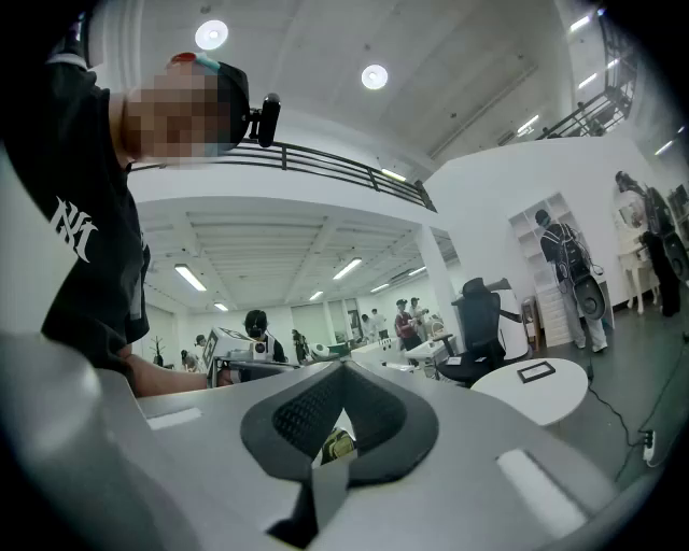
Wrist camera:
**Question:** farther from camera: the spot at pixel (x=402, y=216) or the spot at pixel (x=228, y=295)?
**Answer:** spot at pixel (x=228, y=295)

**Question:** Checking: how far is the spot at pixel (x=291, y=174) from my camera right now? Use meters. Leave out the unit.
**Answer:** 1.66

**Question:** What distance is the spot at pixel (x=325, y=223) from the camera at? Use meters. Leave out the unit.
**Answer:** 2.34

**Question:** camera to the spot at pixel (x=209, y=174) distance pls
Use meters. Leave out the unit.
**Answer:** 1.17

**Question:** The spot at pixel (x=291, y=174) is how far from the spot at pixel (x=228, y=295)? Use meters. Leave out the unit.
**Answer:** 3.77

**Question:** How much distance separates the camera from the spot at pixel (x=441, y=199)? Use meters. Leave out the unit.
**Answer:** 3.11

